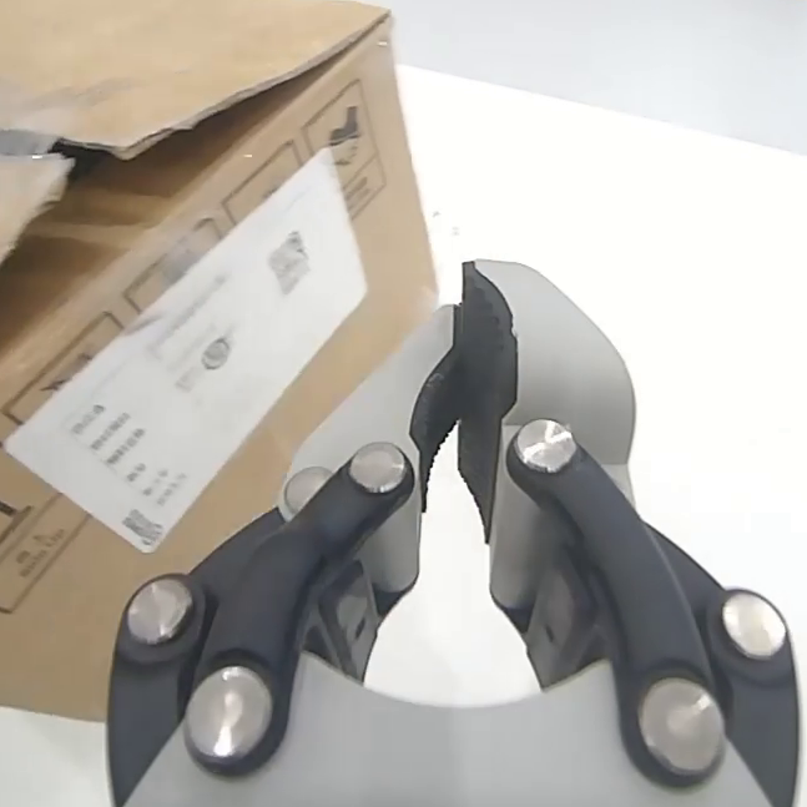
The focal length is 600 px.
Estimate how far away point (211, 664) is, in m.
0.063
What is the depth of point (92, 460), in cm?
16.7
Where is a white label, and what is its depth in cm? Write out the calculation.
Position in the image: (167, 403)
Edges: (73, 501), (350, 224)
Apparent size = sqrt((350 - 73)**2 + (501 - 224)**2) = 392 px
True size ~ 12.9 cm
Depth = focal length * true size / apparent size = 600 * 12.9 / 392 = 19.7 cm
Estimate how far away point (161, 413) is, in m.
0.184
